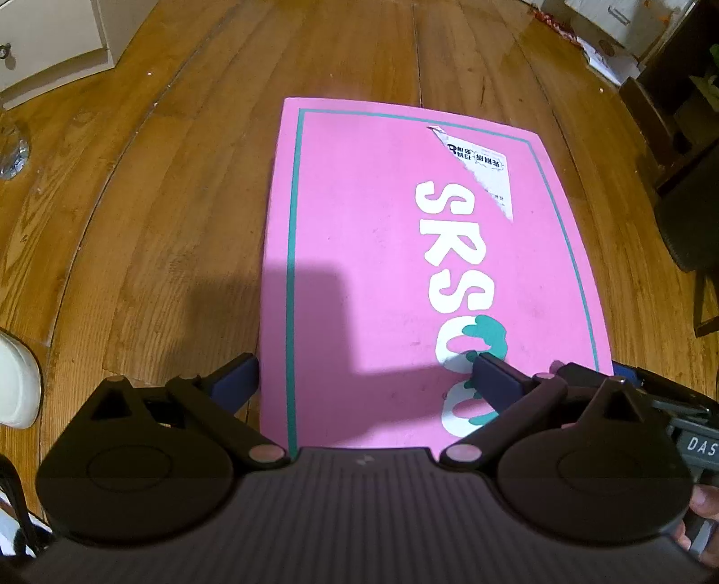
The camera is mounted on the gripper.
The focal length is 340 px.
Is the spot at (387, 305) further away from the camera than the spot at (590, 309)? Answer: No
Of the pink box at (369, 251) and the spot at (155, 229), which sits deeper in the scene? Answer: The spot at (155, 229)
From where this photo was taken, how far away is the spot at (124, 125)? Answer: 286 mm
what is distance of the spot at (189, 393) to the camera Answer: 79 mm
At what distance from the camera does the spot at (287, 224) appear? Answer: 156 mm
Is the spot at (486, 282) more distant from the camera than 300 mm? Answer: No
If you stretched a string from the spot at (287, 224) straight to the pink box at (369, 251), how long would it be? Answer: 41 mm
